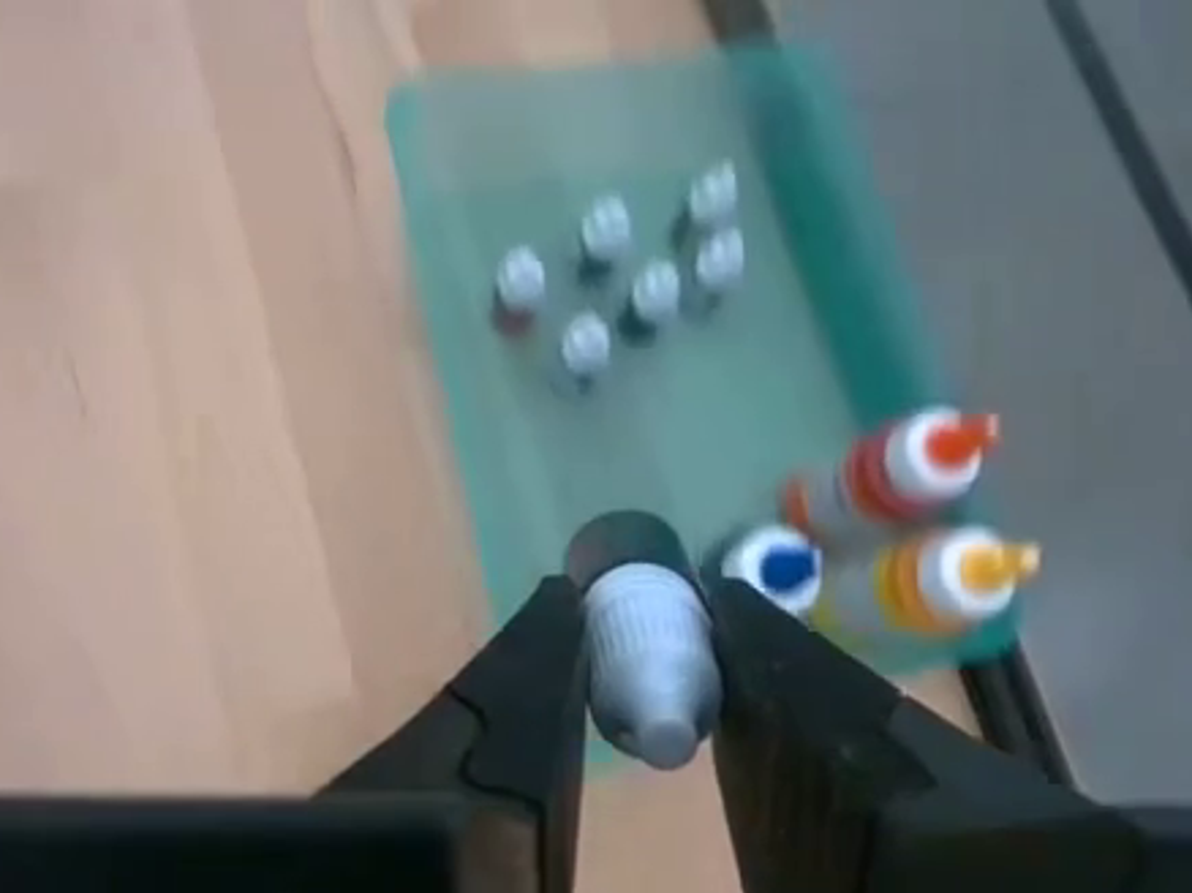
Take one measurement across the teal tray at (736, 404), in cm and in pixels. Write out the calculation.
Real size ≈ 19.1 cm
Edges: (434, 357), (880, 206)
Size in the image = sqrt((880 - 434)^2 + (357 - 206)^2) = 471 px
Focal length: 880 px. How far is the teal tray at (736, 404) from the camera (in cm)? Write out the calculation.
Distance from the camera = focal length * real size / size in the image = 880 * 19.1 / 471 = 35.7 cm
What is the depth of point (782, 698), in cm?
7.5
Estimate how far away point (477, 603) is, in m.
0.34
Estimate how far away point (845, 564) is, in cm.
33.5
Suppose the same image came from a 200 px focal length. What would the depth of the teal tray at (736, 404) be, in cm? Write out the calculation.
Distance from the camera = focal length * real size / size in the image = 200 * 19.1 / 471 = 8.1 cm
